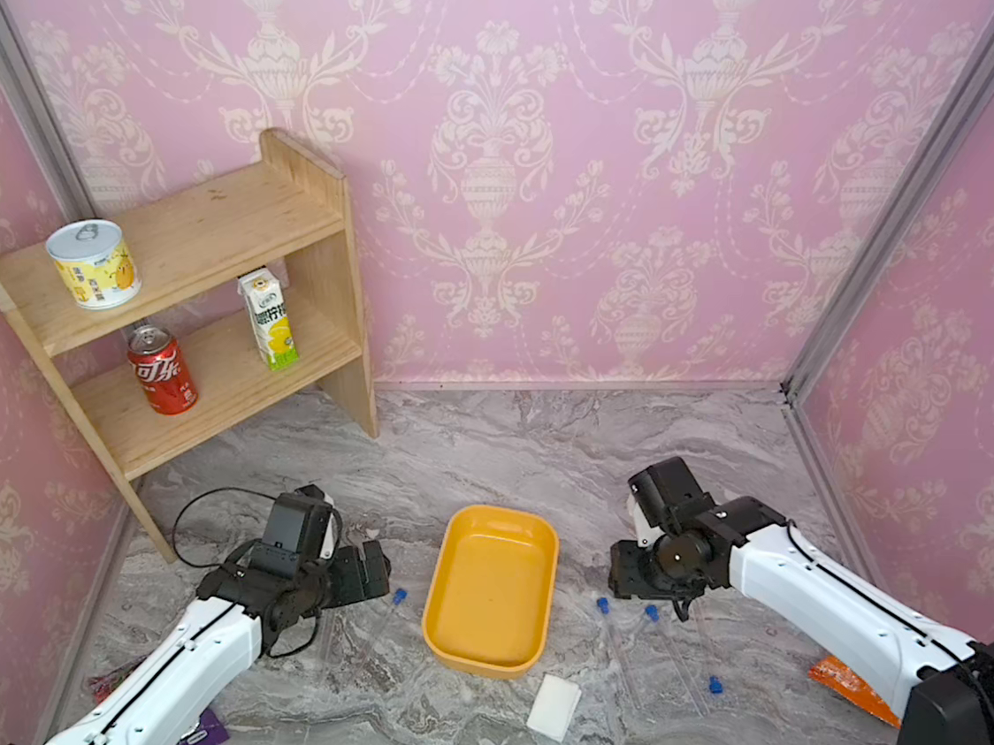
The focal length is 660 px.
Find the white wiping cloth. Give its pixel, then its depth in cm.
(556, 702), 86.3 cm
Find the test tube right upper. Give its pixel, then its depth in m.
(652, 611), 0.947 m
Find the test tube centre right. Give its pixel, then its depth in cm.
(602, 604), 94.8 cm
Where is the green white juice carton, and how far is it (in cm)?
(262, 292), 86.5 cm
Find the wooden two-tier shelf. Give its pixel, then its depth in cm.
(156, 323), 115.6 cm
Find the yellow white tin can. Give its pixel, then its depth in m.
(94, 258), 0.675 m
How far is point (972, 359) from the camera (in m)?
0.864
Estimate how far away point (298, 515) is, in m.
0.654
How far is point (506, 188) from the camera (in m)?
0.963
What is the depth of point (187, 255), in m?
0.776
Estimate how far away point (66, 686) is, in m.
0.935
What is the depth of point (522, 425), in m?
1.179
